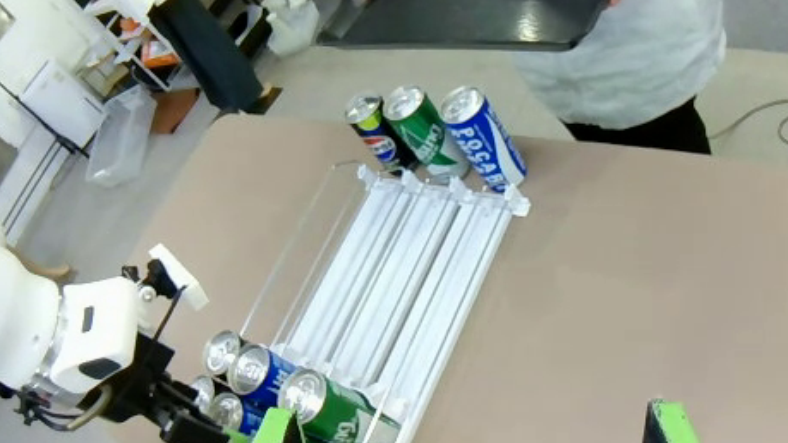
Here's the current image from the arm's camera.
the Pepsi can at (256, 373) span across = 5 cm
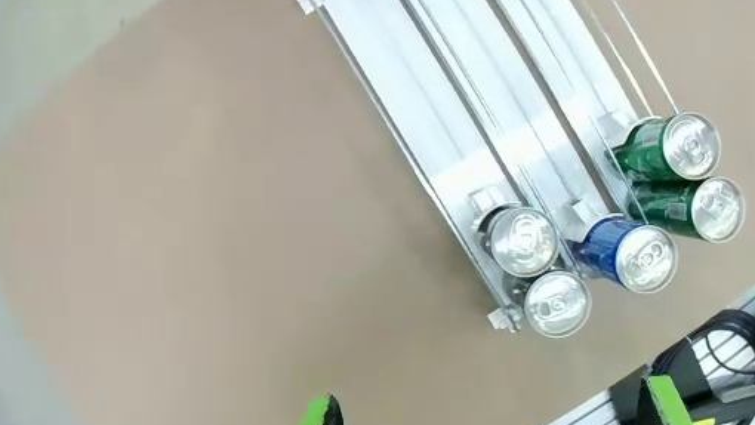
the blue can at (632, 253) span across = 5 cm
